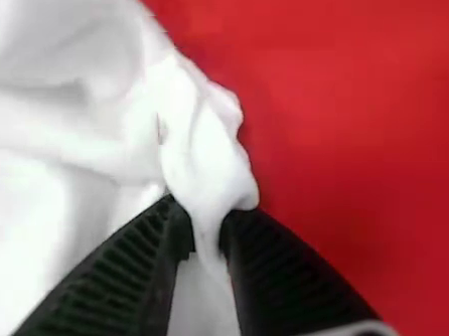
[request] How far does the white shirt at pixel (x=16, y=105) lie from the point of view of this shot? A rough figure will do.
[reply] 12 centimeters
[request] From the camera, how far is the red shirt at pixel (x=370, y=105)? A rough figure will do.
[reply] 13 centimeters
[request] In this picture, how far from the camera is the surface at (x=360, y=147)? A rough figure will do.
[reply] 13 centimeters
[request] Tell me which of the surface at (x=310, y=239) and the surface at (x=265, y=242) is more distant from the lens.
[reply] The surface at (x=310, y=239)
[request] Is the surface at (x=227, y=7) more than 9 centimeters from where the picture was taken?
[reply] Yep
